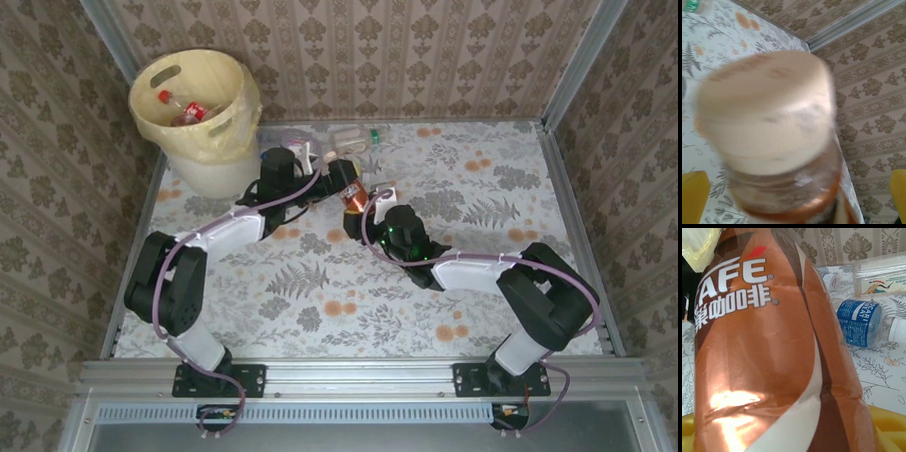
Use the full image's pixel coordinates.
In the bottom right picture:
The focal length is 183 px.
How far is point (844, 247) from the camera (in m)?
0.454
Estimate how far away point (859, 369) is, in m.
0.247
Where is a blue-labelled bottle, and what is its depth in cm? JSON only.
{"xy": [861, 321], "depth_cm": 22.7}
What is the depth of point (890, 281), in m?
0.296
